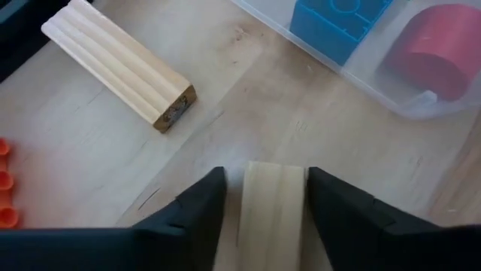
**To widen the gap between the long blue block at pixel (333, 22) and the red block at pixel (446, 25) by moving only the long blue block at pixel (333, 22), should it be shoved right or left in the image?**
left

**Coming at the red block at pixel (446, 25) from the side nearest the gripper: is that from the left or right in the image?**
left

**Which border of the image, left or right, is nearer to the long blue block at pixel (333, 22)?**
right

